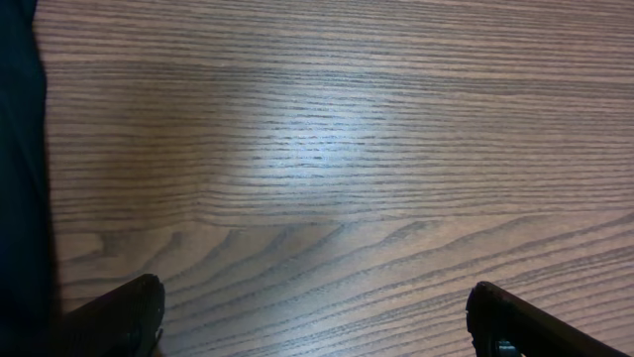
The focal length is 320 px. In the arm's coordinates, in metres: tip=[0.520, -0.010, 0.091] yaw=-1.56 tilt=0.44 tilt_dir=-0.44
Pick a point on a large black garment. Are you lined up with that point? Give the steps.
Large black garment: pixel (25, 257)
Spot straight below the gripper: (283, 227)
Error right in the image ≈ -0.124 m
Error up in the image ≈ -0.008 m
Image right, in the arm's axes = (cos(yaw), sin(yaw)) = (cos(-1.56), sin(-1.56)) = (0.011, -1.000)
Image up, in the arm's axes = (-sin(yaw), cos(yaw)) = (1.000, 0.011)
Move = error right * image right + error up * image up = -0.124 * (0.011, -1.000) + (-0.008) * (1.000, 0.011) = (-0.009, 0.124) m
Target = tip + move = (0.520, -0.010) + (-0.009, 0.124) = (0.511, 0.114) m
Distance to move = sqrt((-0.009)^2 + 0.124^2) = 0.124 m
Lined up (within 0.02 m)? 0.124 >= 0.02, so no
